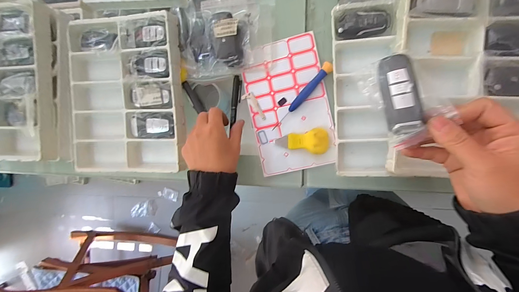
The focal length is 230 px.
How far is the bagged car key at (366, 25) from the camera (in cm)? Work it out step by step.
Opposite edges: (335, 28), (390, 22)
Real size across the view ≈ 7.6 cm
Apparent size = √((390 − 335)² + (28 − 22)²) = 55 px
Depth = focal length × real size / apparent size = 230 × 7.6 / 55 = 31.8 cm
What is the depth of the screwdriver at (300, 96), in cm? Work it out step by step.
Opposite edges: (328, 61), (272, 130)
Real size across the view ≈ 13.3 cm
Apparent size = √((328 − 272)² + (130 − 61)²) = 89 px
Depth = focal length × real size / apparent size = 230 × 13.3 / 89 = 34.4 cm
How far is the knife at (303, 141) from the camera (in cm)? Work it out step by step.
Opposite edges: (274, 141), (329, 141)
Real size across the view ≈ 8.3 cm
Apparent size = 329 − 274 = 55 px
Depth = focal length × real size / apparent size = 230 × 8.3 / 55 = 34.7 cm
